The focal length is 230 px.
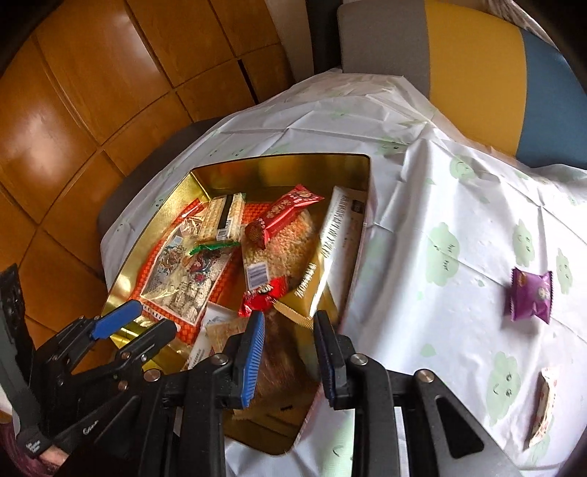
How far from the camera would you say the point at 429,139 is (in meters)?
0.244

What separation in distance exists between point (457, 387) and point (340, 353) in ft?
0.463

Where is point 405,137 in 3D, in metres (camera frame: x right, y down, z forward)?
(0.188, -0.190, 0.289)

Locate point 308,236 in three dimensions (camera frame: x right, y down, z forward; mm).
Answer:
(18, -19, 204)

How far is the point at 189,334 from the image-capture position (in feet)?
0.668

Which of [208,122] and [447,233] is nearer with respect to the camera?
[447,233]

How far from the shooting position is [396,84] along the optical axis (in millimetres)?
481

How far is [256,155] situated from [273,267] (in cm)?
26.3

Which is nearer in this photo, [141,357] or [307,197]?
[141,357]

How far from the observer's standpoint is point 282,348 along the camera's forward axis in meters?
0.157

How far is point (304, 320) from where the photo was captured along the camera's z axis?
138mm

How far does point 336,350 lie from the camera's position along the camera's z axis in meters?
0.081

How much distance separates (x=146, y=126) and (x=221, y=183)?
0.688 meters

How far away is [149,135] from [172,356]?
87.5cm

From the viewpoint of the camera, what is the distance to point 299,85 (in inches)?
23.90

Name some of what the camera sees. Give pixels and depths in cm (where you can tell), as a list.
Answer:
- red candy [262,295]: 16.7 cm
- purple packet [530,295]
- white patterned tablecloth [422,220]: 19.4 cm
- pale wrapped snack [543,407]

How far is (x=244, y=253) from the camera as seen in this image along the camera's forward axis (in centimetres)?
22.3

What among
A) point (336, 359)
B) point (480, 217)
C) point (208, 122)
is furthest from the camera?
point (208, 122)
